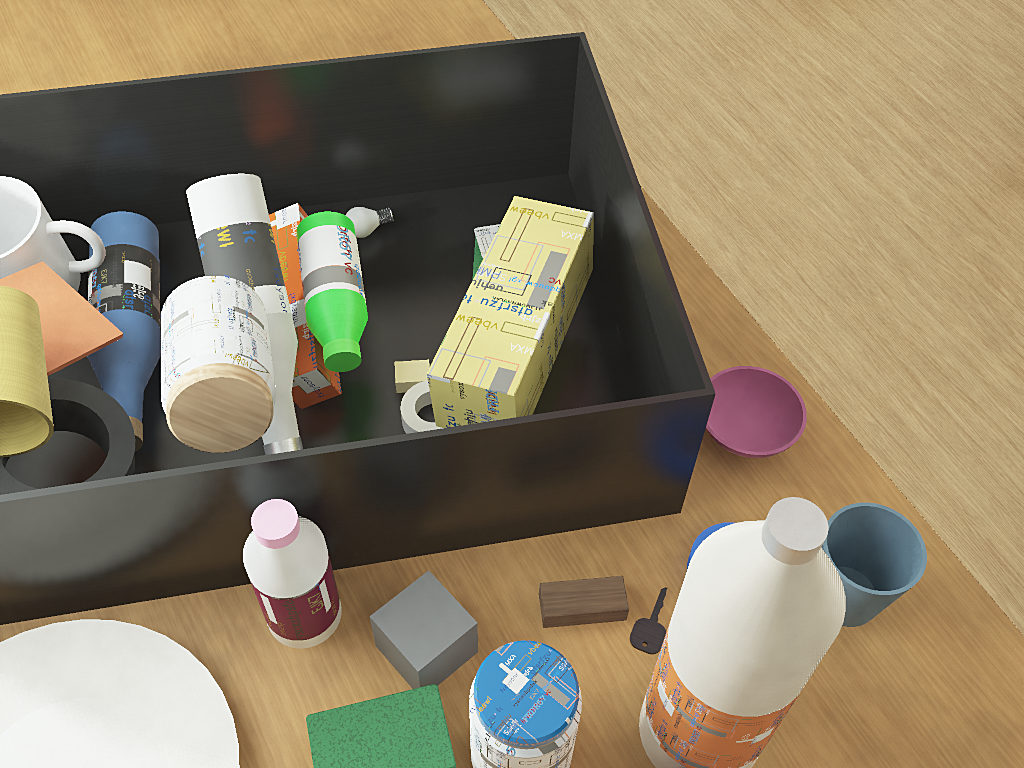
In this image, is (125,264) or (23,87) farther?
(23,87)

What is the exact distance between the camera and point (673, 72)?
2.316 metres

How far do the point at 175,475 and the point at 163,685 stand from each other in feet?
0.590

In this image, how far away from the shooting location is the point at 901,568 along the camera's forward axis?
32.80 inches

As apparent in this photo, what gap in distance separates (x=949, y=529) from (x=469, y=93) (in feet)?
3.602

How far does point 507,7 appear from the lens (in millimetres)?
2430

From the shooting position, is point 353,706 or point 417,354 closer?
point 353,706

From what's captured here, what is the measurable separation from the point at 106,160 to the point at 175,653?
0.458 meters

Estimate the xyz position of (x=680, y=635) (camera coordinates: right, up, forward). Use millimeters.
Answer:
(97, -145, 645)

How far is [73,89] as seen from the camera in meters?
0.942

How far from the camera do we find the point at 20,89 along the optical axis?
119.4 cm

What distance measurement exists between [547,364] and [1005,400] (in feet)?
4.045

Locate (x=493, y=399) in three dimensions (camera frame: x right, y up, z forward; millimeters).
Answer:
(-14, -12, 834)

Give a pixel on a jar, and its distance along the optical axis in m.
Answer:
[216, 365], 0.751 m

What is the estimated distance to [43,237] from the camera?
921mm

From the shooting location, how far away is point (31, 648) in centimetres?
81.4

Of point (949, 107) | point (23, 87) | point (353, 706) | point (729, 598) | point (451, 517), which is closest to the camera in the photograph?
point (729, 598)

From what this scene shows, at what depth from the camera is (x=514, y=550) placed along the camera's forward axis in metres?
0.890
